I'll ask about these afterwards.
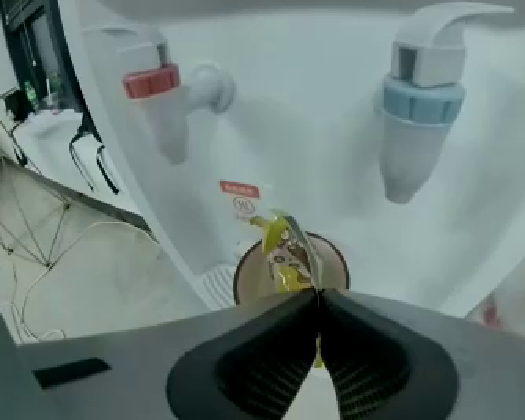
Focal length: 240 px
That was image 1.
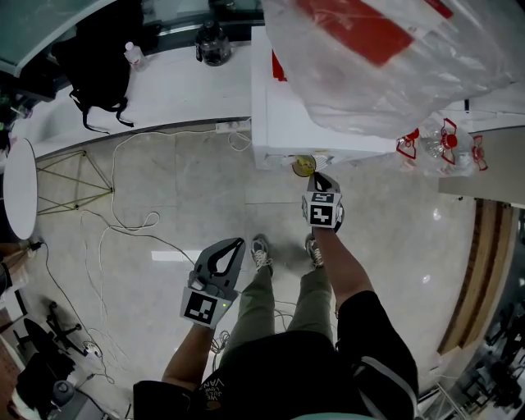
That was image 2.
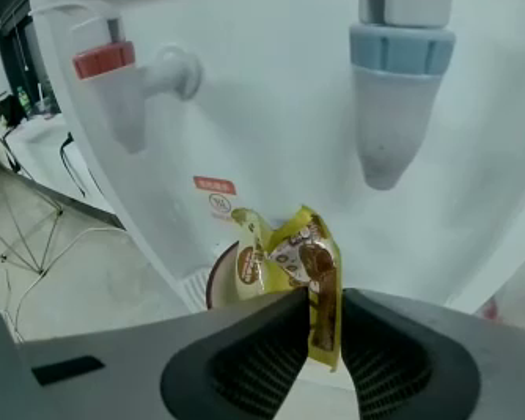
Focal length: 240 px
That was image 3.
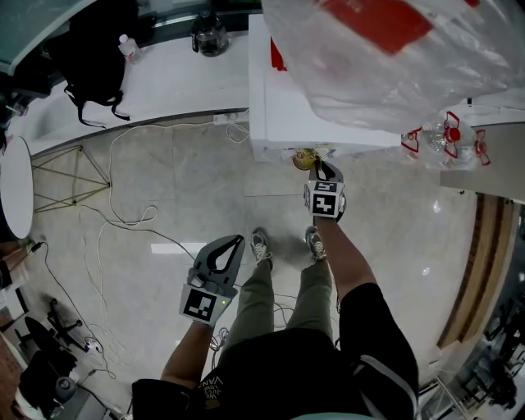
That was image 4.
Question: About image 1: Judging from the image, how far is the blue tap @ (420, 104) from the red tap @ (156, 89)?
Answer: The actual distance between the blue tap @ (420, 104) and the red tap @ (156, 89) is close to 102 mm.

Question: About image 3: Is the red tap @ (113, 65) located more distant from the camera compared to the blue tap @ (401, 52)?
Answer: yes

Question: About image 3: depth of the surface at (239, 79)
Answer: The camera is separated from the surface at (239, 79) by 112 mm.

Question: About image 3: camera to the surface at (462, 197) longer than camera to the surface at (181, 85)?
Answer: no

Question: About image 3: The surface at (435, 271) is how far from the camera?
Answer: The camera sees the surface at (435, 271) at a depth of 138 mm.

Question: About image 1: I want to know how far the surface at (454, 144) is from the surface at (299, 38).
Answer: The segment joining the surface at (454, 144) and the surface at (299, 38) has a length of 98 mm.

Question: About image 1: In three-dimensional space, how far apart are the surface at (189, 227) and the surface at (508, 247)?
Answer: The Euclidean distance from the surface at (189, 227) to the surface at (508, 247) measures 257 mm.

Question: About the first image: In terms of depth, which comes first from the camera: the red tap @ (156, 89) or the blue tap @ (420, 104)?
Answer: The nearer to the camera, of the red tap @ (156, 89) and the blue tap @ (420, 104), is the blue tap.

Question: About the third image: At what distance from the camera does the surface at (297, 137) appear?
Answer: The surface at (297, 137) lies at roughly 121 mm from the camera.

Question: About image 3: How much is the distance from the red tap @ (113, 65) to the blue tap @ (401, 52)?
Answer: In the real scene, the red tap @ (113, 65) and the blue tap @ (401, 52) are separated by 102 mm, point to point.

